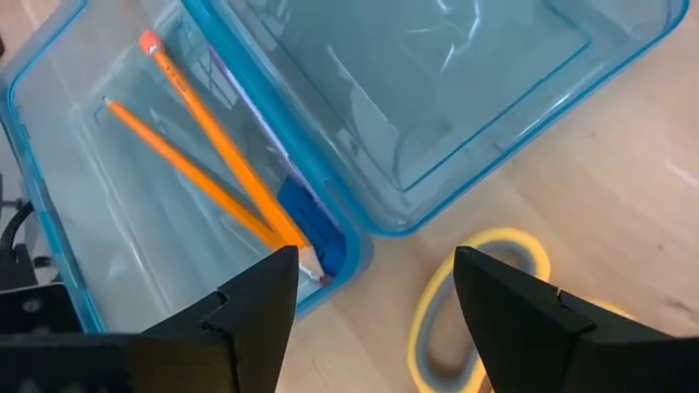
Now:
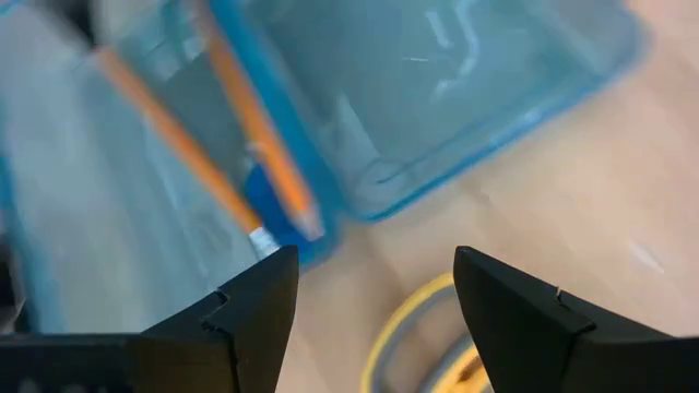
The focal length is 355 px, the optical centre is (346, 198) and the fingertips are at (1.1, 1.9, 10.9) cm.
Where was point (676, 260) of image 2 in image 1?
out of view
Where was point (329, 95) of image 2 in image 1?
[340, 91]
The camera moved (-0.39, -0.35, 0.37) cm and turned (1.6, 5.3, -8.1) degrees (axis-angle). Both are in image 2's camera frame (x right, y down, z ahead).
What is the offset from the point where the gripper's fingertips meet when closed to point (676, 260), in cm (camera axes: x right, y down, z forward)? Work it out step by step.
In image 1: out of view, so can't triangulate
Depth by eye ≈ 12.1 cm
Right of the camera ≈ 11.4 cm
Down from the camera ≈ 2.1 cm
Offset = (right, down, depth) - fingertips = (11.4, 2.1, 12.1) - (1.1, 1.9, 10.9) = (10.3, 0.2, 1.2) cm
Between the fingers? no
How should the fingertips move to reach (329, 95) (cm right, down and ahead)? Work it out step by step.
In image 1: (340, 91)
Lens distortion: small
With the camera's turn undone = (340, 91) rotated by (-1.6, -5.3, 8.1) degrees = (322, 99)
Parallax in x = 322 - 329 = -7 px, too small to triangulate
Depth by eye ≈ 17.2 cm
Right of the camera = (x - centre x) × depth / focal length = (329 - 346) × 17.2 / 355 = -0.8 cm
Down from the camera = (y - centre y) × depth / focal length = (95 - 198) × 17.2 / 355 = -5.0 cm
Offset = (right, down, depth) - fingertips = (-0.8, -5.0, 17.2) - (1.1, 1.9, 10.9) = (-1.9, -6.9, 6.3) cm
Between the fingers? no
